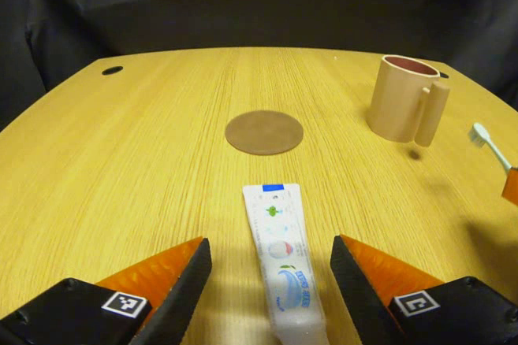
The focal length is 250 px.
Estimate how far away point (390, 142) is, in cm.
29.5
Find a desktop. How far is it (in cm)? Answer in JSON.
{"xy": [103, 168], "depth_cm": 23.7}
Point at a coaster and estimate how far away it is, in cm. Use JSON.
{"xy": [263, 132], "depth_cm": 30.5}
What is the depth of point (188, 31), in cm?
56.9
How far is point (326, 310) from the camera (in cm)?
13.1
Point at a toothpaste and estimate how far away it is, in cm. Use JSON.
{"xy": [285, 268], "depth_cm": 14.8}
